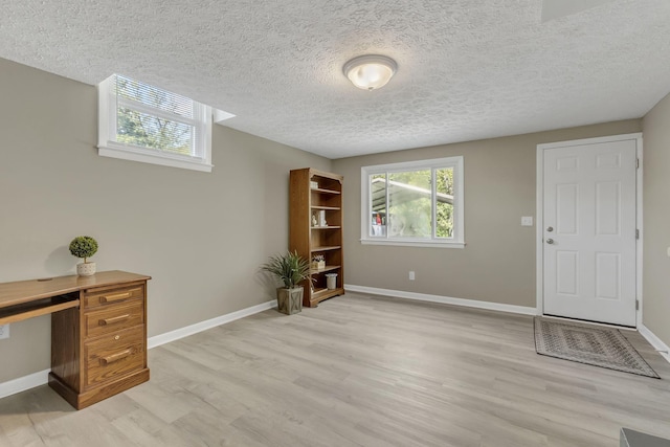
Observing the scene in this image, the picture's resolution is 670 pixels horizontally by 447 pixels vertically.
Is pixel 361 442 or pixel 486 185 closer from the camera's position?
pixel 361 442

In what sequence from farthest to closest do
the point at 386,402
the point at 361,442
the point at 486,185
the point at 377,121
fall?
the point at 486,185 > the point at 377,121 > the point at 386,402 > the point at 361,442

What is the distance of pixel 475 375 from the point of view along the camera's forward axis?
229 centimetres

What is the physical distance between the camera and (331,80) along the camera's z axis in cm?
240

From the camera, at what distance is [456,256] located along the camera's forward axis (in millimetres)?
4273

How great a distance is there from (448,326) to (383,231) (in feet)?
6.45

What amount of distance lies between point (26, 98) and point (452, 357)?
388 centimetres

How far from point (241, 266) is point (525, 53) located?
345cm

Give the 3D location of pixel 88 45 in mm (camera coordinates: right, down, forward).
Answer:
(-1588, -1146, 1914)

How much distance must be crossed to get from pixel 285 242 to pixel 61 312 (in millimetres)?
2590

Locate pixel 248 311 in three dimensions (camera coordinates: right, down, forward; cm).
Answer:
(-110, 112, 380)

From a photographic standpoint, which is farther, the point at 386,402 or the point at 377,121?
the point at 377,121

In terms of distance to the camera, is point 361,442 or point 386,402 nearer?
point 361,442

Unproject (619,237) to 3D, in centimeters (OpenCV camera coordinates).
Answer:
(317, 15, 332)

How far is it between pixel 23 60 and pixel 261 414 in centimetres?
289

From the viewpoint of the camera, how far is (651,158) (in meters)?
2.97

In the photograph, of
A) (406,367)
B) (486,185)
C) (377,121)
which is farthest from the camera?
(486,185)

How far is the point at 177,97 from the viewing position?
3.09m

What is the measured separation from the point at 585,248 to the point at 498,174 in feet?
4.30

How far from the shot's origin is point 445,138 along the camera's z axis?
4062mm

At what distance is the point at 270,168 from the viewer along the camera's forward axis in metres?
4.12

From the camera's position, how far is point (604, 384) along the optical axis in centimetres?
215

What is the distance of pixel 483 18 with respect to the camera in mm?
1664
